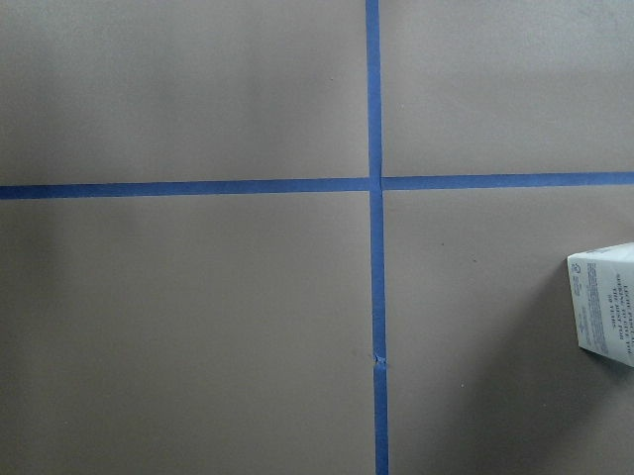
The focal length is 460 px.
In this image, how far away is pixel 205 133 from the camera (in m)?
0.342

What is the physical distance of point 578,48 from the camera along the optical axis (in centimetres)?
34.3

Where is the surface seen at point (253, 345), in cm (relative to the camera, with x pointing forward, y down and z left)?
(34.6, 7.9, 4.8)

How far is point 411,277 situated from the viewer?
1.138ft

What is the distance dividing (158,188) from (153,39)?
4.34 inches

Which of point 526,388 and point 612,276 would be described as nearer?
point 612,276

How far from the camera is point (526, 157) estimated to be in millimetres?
345

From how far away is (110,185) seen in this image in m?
0.342

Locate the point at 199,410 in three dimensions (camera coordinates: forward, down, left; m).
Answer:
(0.347, 0.128, 0.089)

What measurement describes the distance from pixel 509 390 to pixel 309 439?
0.513ft

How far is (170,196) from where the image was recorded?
34.3cm

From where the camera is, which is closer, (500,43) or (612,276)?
(612,276)

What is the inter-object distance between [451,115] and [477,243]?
9.8 cm

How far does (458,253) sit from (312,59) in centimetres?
18.1

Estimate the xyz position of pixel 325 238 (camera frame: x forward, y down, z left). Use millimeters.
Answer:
(345, -1, -6)

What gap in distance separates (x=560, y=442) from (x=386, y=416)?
135mm

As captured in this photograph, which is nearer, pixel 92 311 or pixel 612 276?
pixel 612 276

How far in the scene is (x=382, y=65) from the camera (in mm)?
342

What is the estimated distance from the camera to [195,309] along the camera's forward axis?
345 millimetres

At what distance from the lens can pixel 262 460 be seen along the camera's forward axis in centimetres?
34.9

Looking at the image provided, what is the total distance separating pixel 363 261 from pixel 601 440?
230 mm
